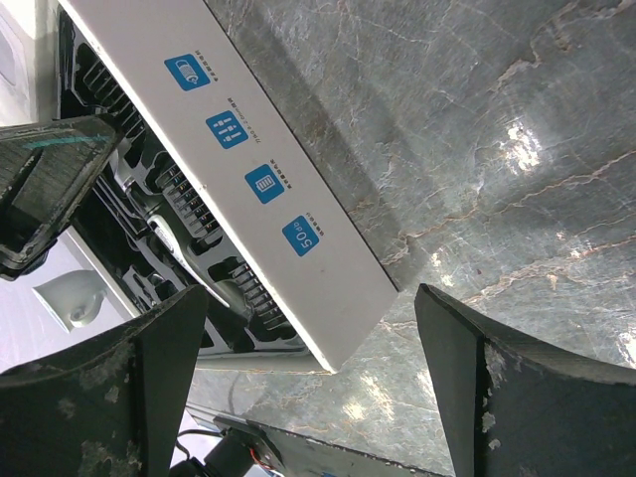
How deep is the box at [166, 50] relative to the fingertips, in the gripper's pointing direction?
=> About 3.5 inches
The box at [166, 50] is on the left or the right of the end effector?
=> Left
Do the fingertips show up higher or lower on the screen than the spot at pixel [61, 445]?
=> Higher
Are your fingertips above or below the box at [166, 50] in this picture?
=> Below
